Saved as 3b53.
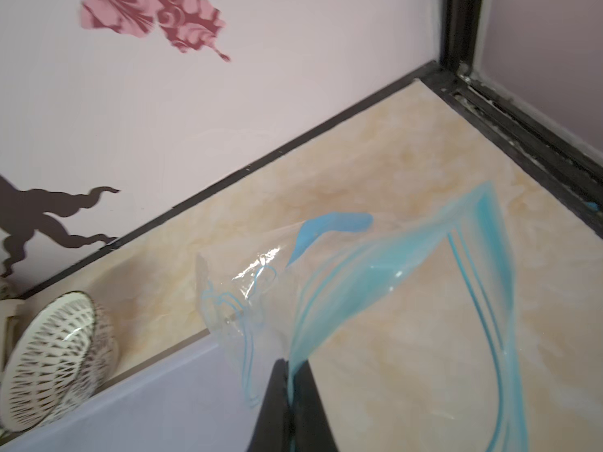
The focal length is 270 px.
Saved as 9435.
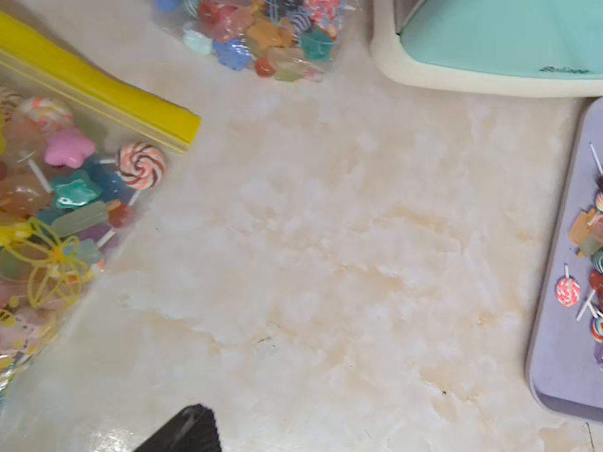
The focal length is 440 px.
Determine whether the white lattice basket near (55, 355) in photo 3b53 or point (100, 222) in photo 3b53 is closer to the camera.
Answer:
white lattice basket near (55, 355) in photo 3b53
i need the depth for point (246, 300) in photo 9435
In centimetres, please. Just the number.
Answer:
32.8
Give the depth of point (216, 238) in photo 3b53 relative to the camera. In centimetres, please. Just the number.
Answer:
34.3
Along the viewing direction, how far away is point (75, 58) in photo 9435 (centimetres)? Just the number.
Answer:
30.9
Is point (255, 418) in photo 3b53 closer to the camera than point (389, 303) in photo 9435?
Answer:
Yes
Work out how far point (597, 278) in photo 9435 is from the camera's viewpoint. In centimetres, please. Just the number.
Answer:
34.1
